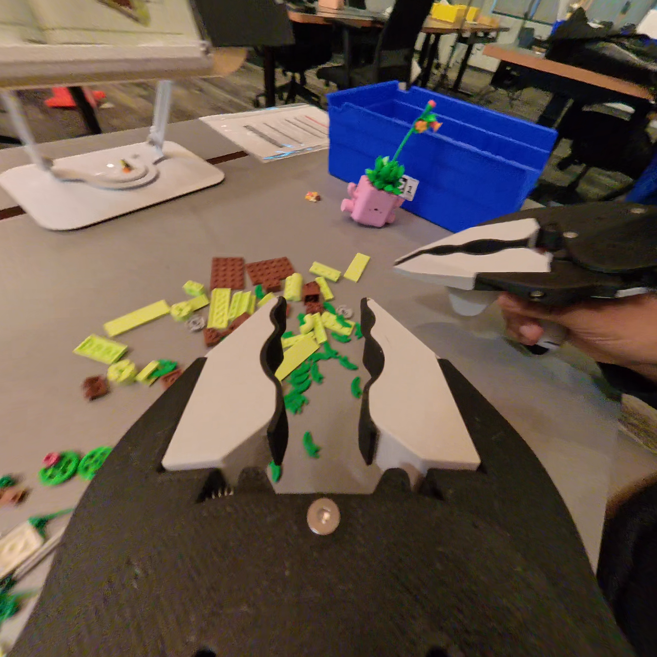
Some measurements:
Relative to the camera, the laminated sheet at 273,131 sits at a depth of 542 mm.
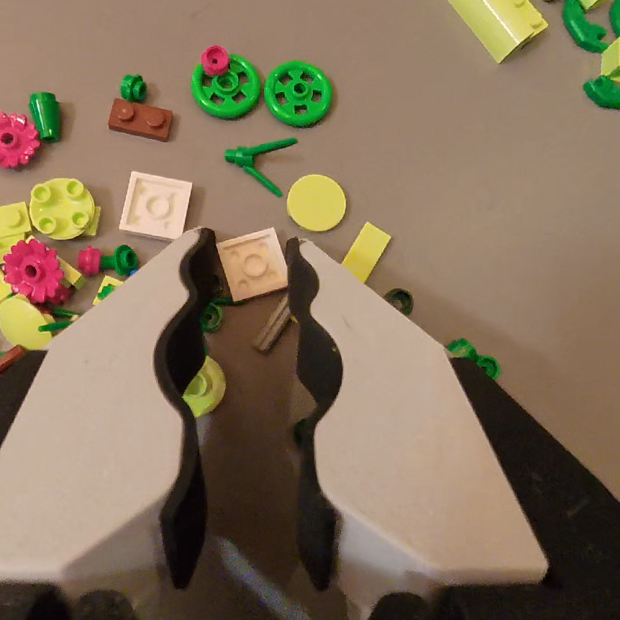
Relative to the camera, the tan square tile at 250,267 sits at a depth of 152 mm.
